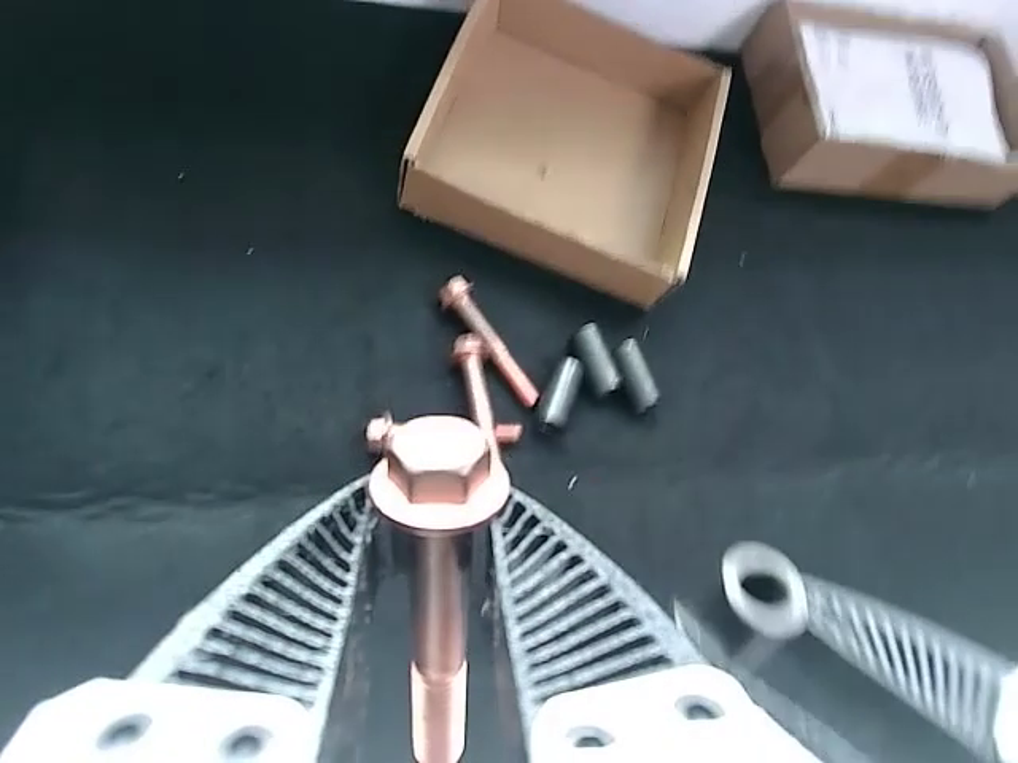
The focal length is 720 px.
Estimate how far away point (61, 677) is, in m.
0.270
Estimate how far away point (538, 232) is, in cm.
36.9
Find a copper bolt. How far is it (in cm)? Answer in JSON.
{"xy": [438, 471], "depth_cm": 11.5}
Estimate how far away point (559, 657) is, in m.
0.090
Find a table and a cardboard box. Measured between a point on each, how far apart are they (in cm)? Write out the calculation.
Table: pixel (193, 239), depth ≈ 34.3 cm
Cardboard box: pixel (541, 237), depth ≈ 37.2 cm
Offset in the image plane ≈ 16.7 cm
Depth offset = 37.2 − 34.3 = 2.9 cm
Straight-line distance = √(offset in the image plane² + depth offset²) = √(16.7² + 2.9²) = 16.9 cm
